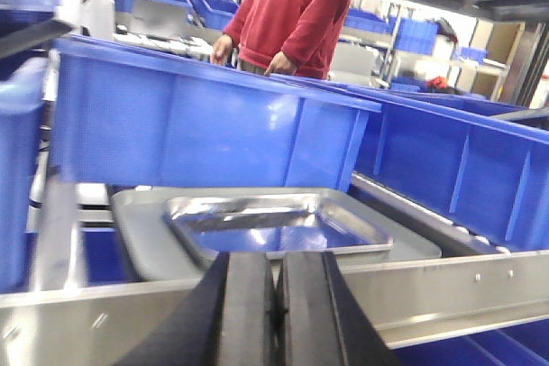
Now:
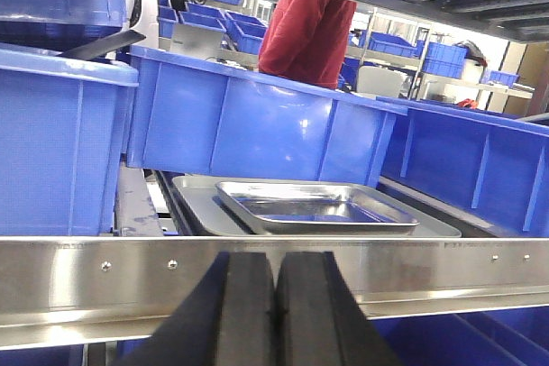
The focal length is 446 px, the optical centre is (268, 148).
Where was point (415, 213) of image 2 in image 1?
[390, 227]
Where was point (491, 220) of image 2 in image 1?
[471, 226]
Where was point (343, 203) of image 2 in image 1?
[311, 214]
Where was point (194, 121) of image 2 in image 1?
[138, 126]
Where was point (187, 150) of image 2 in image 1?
[131, 160]
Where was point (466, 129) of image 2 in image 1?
[444, 126]
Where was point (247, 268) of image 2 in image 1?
on the gripper
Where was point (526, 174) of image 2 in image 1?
[509, 177]
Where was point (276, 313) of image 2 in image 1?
on the gripper
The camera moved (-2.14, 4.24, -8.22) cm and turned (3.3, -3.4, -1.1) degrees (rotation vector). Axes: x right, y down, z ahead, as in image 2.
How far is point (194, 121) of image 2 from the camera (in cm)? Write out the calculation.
Same point in image 1: (138, 126)
Lens distortion: small
With the camera's turn undone = (138, 126) rotated by (-3.3, 3.4, 1.1) degrees = (167, 150)
Shift in y = 150 - 121 = 29 px
Pixels from centre = 150 - 148 = 2 px
Depth = (focal length * move down - pixels from centre * move ahead) / shift = (446 * 4.24 - 2 * (-8.22)) / 29 = (1891.04 - (-16.44)) / 29 = 1907.48 / 29 = 65.8 cm
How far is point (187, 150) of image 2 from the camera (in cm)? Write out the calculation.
Same point in image 1: (131, 160)
Lens distortion: small
With the camera's turn undone = (131, 160) rotated by (-3.3, 3.4, 1.1) degrees = (159, 183)
Shift in y = 183 - 150 = 33 px
Pixels from centre = 183 - 148 = 35 px
Depth = (focal length * move down - pixels from centre * move ahead) / shift = (446 * 4.24 - 35 * (-8.22)) / 33 = (1891.04 - (-287.7)) / 33 = 2178.74 / 33 = 66.0 cm
